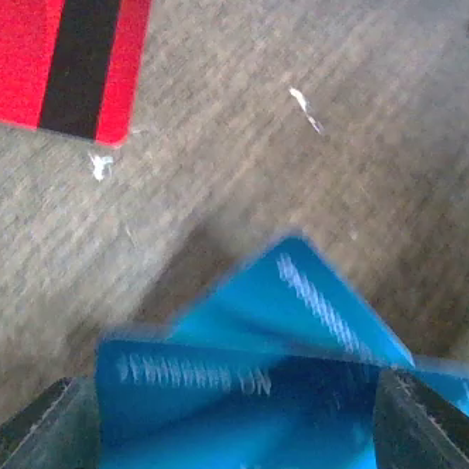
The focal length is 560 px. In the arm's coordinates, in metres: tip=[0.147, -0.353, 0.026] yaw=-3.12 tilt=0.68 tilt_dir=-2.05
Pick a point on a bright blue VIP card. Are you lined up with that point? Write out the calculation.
Bright blue VIP card: pixel (202, 441)
Going straight down, the gripper lands at: (234, 406)
Error right in the picture: about -0.004 m
Error up in the picture: about -0.006 m
Picture right, in the arm's axes = (cos(yaw), sin(yaw)) = (cos(-3.12), sin(-3.12)) = (-1.000, -0.022)
Picture up, in the arm's axes = (-sin(yaw), cos(yaw)) = (0.022, -1.000)
Move = error right * picture right + error up * picture up = -0.004 * (-1.000, -0.022) + (-0.006) * (0.022, -1.000) = (0.004, 0.006) m
New position = tip + move = (0.147, -0.353) + (0.004, 0.006) = (0.151, -0.347) m
Length of the move = sqrt(0.004^2 + 0.006^2) = 0.007 m
Lined up (within 0.02 m)? 0.007 < 0.02, so yes
